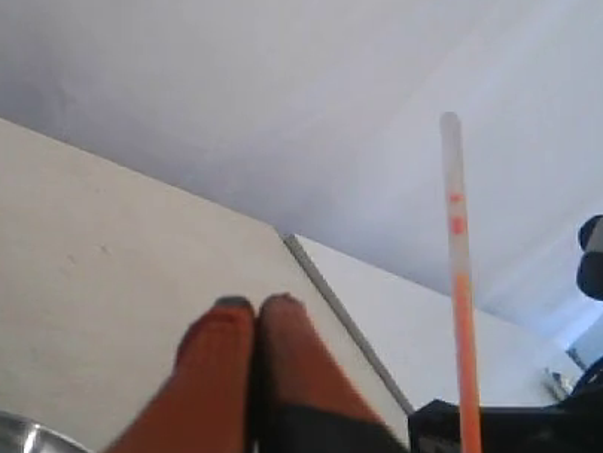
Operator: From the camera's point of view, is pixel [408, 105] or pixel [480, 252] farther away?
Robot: pixel [480, 252]
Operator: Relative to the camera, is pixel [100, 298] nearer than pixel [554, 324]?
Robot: yes
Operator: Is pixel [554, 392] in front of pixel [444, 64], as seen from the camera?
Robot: no
